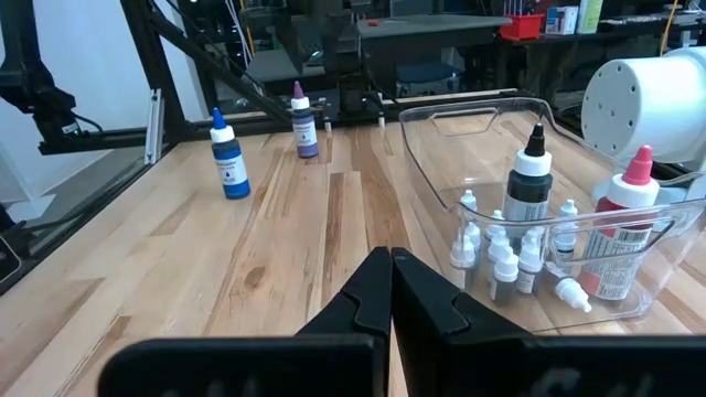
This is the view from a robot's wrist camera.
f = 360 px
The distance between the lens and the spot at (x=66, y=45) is 2.225 m.
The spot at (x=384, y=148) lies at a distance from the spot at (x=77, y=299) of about 0.450 m.
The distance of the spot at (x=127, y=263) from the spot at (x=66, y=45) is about 2.651 m.
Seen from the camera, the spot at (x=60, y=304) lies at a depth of 0.326 m.
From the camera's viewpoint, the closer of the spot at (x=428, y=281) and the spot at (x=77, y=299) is the spot at (x=428, y=281).
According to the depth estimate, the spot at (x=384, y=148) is 0.607 m from the camera.
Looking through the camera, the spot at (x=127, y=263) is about 0.377 m away.
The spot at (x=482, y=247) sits 0.298 m from the camera.
